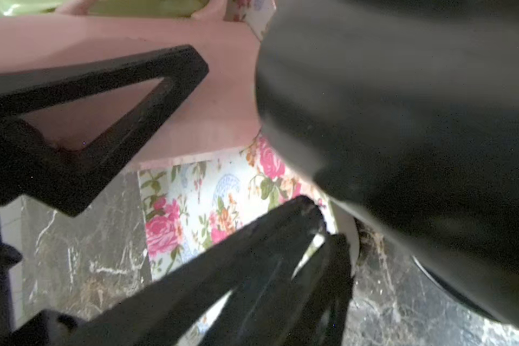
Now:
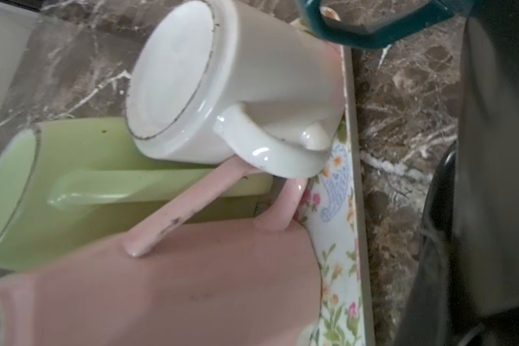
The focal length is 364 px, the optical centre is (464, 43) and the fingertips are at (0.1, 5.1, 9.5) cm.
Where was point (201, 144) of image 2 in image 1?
out of view
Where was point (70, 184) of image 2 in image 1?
out of view
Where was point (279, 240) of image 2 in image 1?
[219, 26]
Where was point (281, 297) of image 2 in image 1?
[225, 60]
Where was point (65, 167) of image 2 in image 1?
out of view
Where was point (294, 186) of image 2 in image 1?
out of view
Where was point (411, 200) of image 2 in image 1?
out of view
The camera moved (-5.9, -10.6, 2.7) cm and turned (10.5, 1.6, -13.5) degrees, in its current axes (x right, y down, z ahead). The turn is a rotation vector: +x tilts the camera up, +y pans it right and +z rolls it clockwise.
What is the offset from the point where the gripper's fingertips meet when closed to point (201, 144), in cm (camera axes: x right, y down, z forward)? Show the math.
Same point in image 1: out of view, so can't triangulate
Depth ≈ 17.3 cm
Right of the camera ≈ -12.6 cm
Down from the camera ≈ 4.5 cm
From the fingertips = (right, down, depth) − fingertips = (-12.6, 4.5, 17.3) − (0.1, 5.1, 9.5) = (-12.7, -0.6, 7.8) cm
If I closed now, would that point be between the fingertips? no
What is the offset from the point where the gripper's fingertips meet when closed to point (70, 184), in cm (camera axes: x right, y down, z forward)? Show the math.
Same point in image 1: out of view, so can't triangulate
Depth ≈ 16.9 cm
Right of the camera ≈ -18.4 cm
Down from the camera ≈ 6.1 cm
From the fingertips = (right, down, depth) − fingertips = (-18.4, 6.1, 16.9) − (0.1, 5.1, 9.5) = (-18.5, 1.0, 7.4) cm
If I closed now, would that point be between the fingertips? no
